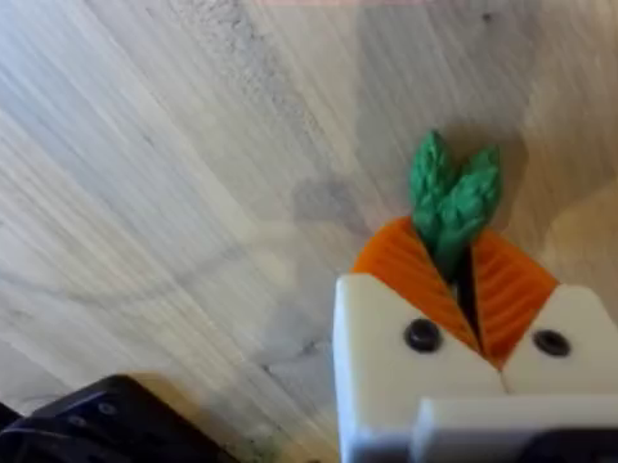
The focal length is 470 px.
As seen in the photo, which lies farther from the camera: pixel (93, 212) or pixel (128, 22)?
pixel (93, 212)
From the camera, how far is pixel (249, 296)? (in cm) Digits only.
20.3
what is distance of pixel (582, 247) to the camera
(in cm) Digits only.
18.8
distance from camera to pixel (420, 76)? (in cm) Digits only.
15.4
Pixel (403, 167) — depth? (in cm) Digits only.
17.2
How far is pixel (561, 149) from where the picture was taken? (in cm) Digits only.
16.7
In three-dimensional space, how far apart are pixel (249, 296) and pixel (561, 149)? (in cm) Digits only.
13.5
